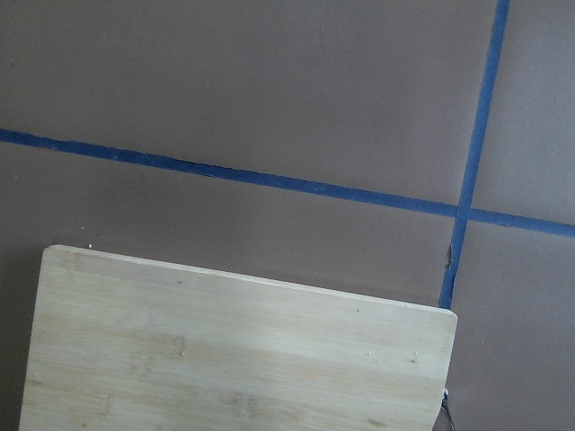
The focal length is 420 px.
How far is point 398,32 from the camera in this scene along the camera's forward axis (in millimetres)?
338

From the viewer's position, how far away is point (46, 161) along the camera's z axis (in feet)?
1.11

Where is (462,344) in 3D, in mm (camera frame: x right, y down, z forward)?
(147, 110, 352)

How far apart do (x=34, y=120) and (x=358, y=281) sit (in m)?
0.30

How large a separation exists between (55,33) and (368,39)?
0.832 ft

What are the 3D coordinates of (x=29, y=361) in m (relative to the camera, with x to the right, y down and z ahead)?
(-0.206, 0.117, 0.329)

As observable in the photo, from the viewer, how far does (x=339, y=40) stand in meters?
0.34

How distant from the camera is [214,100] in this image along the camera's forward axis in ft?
1.11

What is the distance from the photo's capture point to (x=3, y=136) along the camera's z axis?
0.34 meters

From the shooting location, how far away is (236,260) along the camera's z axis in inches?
13.56

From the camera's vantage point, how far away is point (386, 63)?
0.34 meters

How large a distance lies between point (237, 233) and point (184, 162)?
0.07m

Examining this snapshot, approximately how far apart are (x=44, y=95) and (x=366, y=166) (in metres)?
0.27

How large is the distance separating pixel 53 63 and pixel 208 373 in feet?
0.92

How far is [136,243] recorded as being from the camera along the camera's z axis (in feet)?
1.12

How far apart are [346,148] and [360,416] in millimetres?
219

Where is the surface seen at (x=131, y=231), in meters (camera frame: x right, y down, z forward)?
(-0.129, 0.014, 0.342)

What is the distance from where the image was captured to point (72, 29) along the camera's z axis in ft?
1.09
